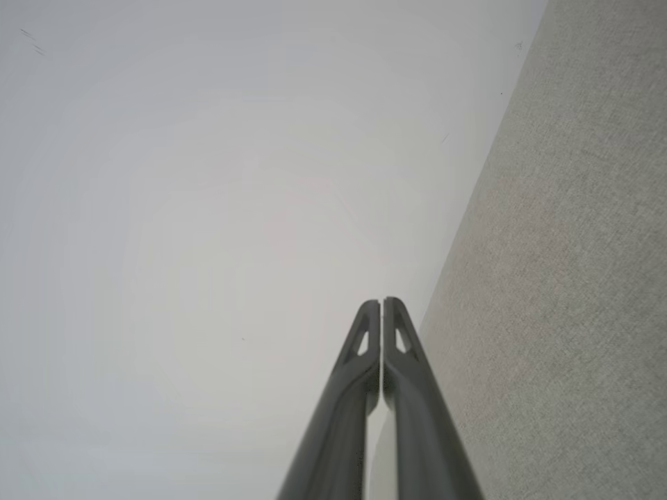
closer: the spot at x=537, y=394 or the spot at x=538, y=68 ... spot at x=537, y=394
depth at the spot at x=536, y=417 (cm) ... 20.1
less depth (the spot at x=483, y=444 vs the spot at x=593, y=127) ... spot at x=593, y=127
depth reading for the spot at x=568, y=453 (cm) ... 17.3
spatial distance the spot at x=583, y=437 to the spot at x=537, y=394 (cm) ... 4.0
